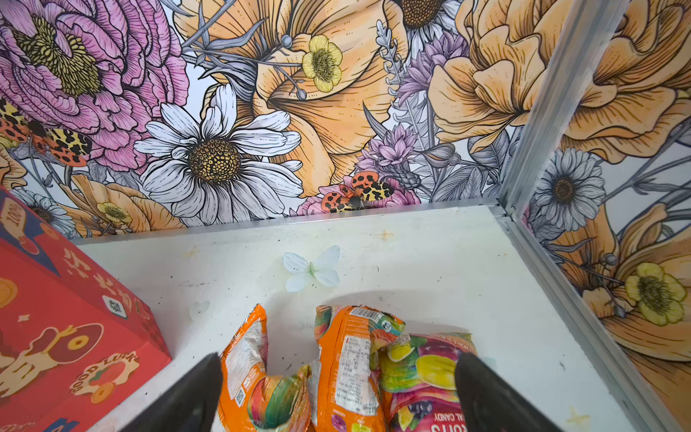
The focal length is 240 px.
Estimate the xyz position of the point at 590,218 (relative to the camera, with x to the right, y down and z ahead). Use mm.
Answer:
(360, -15, 345)

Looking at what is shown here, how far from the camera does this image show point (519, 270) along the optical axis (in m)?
0.362

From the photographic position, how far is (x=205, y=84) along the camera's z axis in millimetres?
368

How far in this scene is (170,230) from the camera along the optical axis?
0.555 metres

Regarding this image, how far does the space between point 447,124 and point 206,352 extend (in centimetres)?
49.6

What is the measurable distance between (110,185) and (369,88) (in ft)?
1.745

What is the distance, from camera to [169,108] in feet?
1.281

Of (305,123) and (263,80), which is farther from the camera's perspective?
(305,123)

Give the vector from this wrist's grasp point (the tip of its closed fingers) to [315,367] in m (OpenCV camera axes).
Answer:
(-0.025, 0.093, 0.173)

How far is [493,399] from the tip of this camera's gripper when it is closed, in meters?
0.052

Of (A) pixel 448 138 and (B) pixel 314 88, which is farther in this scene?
(A) pixel 448 138

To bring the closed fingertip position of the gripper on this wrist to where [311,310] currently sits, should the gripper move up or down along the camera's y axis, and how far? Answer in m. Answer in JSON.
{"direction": "down", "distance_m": 0.063}

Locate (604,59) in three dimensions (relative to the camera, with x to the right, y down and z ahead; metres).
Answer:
(0.339, -0.203, 0.311)

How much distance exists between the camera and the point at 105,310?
9.66 inches

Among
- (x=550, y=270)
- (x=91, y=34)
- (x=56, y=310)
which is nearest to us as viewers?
(x=56, y=310)

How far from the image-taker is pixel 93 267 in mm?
288

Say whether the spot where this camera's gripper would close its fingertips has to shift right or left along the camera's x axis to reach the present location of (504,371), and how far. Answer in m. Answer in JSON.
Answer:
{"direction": "right", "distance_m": 0.191}

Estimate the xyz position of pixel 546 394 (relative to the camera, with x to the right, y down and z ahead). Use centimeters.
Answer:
(22.3, 16.6, 25.8)

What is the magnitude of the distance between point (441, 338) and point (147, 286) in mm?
484

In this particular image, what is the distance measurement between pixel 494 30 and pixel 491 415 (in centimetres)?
42.8

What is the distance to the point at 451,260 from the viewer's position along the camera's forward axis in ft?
1.273

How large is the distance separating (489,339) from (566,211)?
0.248 meters

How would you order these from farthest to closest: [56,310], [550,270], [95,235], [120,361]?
[95,235]
[550,270]
[120,361]
[56,310]

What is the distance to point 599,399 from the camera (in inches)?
9.87

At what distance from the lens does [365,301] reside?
35.9 centimetres

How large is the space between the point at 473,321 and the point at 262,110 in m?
0.428

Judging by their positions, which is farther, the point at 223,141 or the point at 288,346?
the point at 223,141
